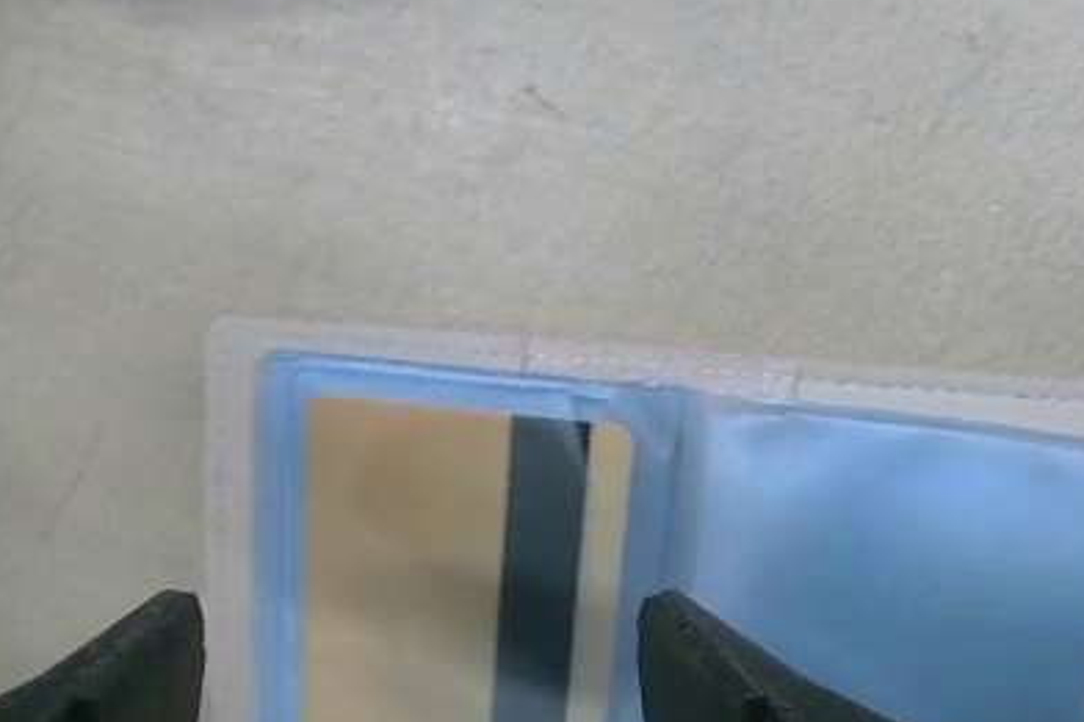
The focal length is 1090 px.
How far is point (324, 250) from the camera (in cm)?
18.7
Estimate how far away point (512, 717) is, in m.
0.20
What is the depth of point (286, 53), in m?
0.18
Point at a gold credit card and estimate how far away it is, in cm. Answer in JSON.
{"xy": [460, 526], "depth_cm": 19.0}
